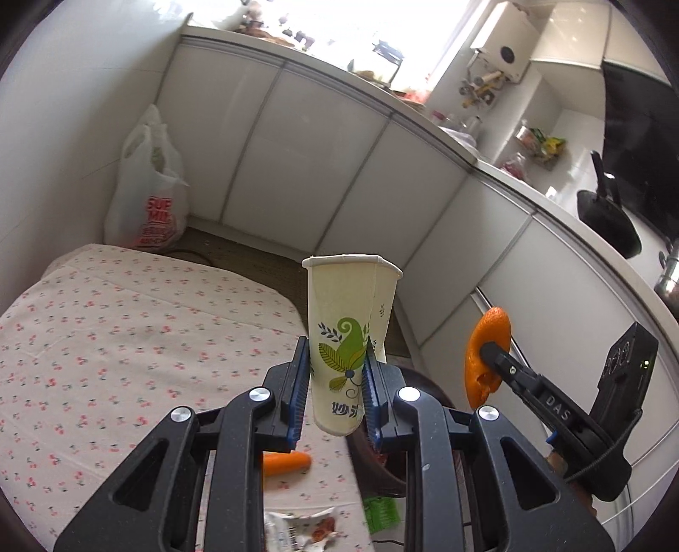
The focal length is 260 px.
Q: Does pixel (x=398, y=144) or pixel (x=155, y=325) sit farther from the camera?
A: Pixel (x=398, y=144).
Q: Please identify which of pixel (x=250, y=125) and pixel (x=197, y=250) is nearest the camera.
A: Pixel (x=250, y=125).
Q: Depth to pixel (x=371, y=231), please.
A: 102.7cm.
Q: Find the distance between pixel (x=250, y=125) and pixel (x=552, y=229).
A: 96.8cm.
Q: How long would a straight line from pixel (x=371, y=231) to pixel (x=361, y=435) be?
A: 82.1cm.
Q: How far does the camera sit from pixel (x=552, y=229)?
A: 52.3cm.
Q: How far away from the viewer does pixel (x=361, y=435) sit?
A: 33.2cm.
